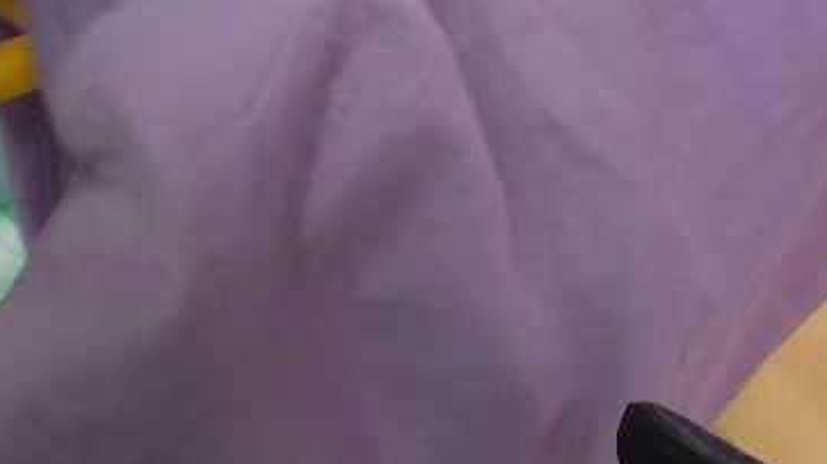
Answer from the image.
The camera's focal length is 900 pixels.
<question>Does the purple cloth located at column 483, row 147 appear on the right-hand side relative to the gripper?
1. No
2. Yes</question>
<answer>2. Yes</answer>
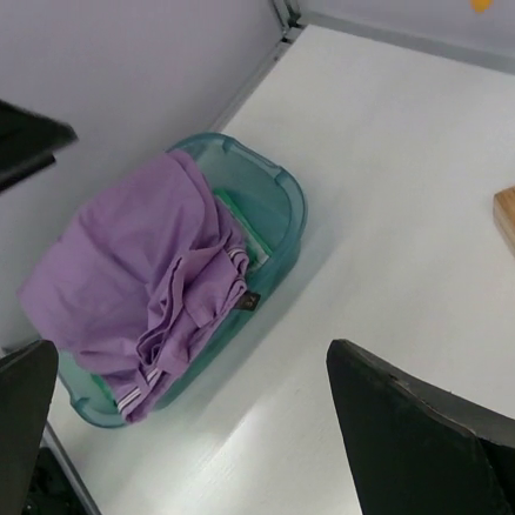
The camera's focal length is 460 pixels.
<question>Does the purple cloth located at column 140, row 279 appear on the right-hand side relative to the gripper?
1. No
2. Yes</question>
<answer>1. No</answer>
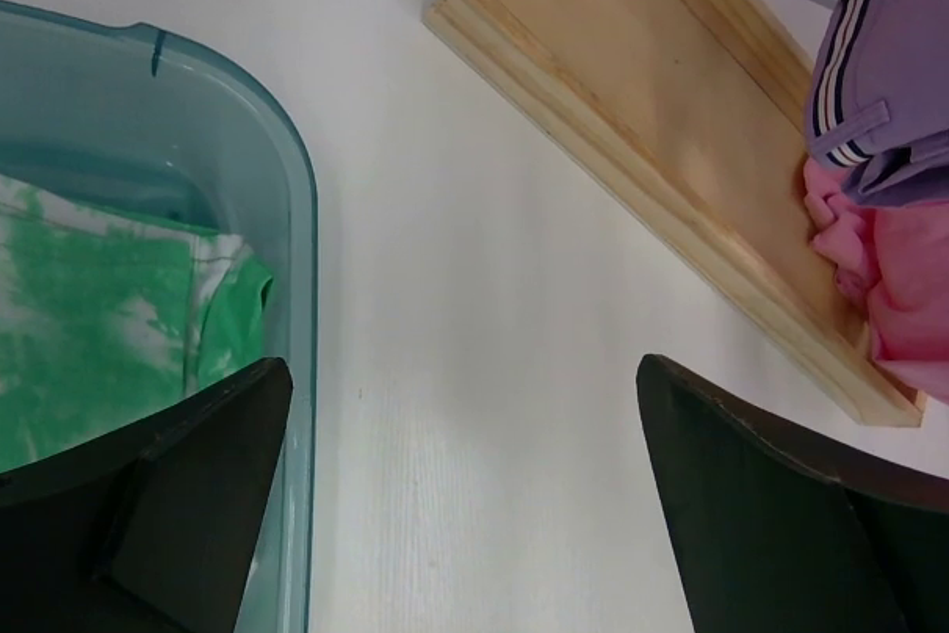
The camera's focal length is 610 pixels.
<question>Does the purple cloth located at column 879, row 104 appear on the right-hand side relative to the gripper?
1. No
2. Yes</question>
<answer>2. Yes</answer>
